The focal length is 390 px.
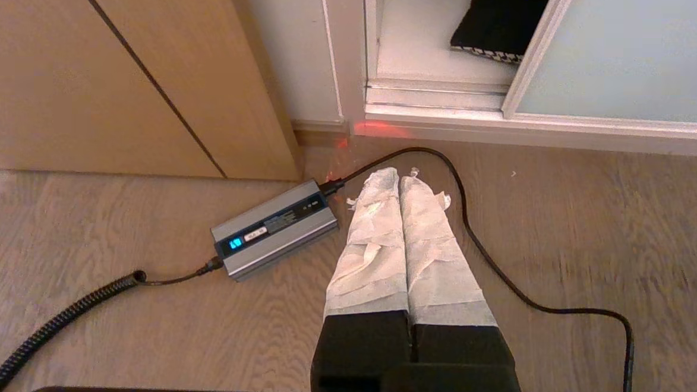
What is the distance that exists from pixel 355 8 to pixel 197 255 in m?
0.557

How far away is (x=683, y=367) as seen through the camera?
643 mm

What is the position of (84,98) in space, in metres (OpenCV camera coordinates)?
(-0.414, -0.152, 0.611)

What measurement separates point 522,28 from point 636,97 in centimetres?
25.6

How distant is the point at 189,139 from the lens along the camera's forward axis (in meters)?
0.702

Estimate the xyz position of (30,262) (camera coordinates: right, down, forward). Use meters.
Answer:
(-0.665, 0.139, 0.817)

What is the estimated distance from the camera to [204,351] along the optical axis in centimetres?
71.3

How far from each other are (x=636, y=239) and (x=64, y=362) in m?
1.121

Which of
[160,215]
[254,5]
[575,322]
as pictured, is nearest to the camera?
[254,5]

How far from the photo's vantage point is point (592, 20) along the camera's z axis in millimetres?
567

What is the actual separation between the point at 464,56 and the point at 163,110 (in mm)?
630

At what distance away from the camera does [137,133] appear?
27.40 inches

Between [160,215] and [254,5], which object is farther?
[160,215]

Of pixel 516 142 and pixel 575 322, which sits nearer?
pixel 575 322

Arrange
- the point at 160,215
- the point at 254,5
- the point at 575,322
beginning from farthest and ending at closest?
the point at 160,215 → the point at 575,322 → the point at 254,5

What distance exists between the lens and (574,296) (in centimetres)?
70.5

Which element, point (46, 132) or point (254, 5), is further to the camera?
point (46, 132)

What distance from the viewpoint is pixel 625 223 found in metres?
0.758

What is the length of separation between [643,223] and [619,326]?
22.2cm

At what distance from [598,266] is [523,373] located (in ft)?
0.845

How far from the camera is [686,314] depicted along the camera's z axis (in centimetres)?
67.8

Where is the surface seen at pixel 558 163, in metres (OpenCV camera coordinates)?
(0.454, -0.070, 0.823)

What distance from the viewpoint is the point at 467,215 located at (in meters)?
0.787
